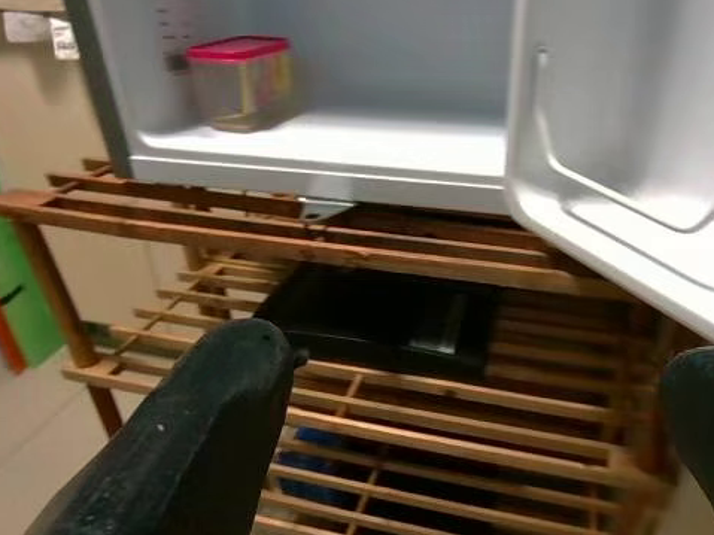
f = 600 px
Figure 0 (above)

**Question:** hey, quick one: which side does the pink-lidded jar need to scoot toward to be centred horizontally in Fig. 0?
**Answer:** right

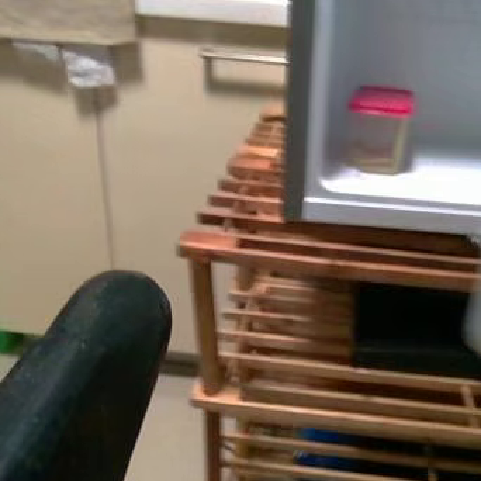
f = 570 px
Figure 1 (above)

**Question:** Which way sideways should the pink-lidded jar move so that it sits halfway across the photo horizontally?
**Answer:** left

